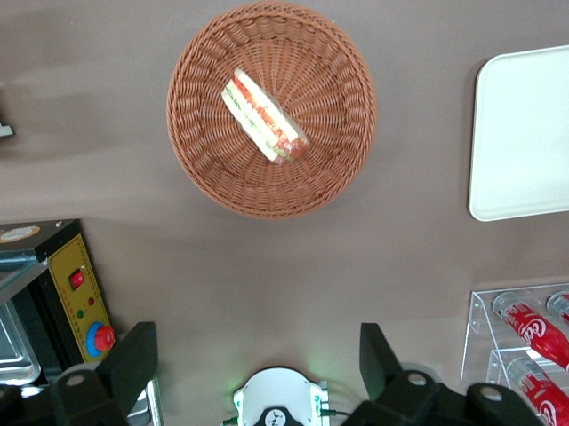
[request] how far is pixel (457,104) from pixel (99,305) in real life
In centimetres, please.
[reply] 69.3 centimetres
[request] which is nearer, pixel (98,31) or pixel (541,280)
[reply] Pixel (98,31)
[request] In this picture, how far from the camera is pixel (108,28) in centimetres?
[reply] 48.2 centimetres
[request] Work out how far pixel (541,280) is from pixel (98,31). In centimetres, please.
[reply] 86.2 centimetres
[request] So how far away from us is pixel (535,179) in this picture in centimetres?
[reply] 57.8 centimetres
